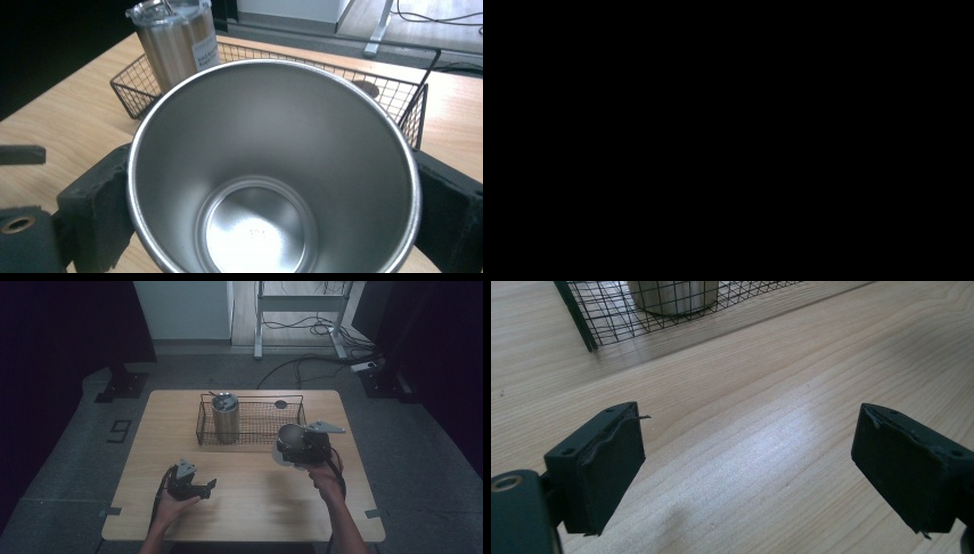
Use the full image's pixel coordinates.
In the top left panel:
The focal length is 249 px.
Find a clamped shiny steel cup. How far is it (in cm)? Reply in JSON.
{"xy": [268, 171], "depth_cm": 11.3}
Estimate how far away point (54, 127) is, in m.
0.42
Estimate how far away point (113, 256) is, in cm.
6.5
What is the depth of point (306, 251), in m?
0.10
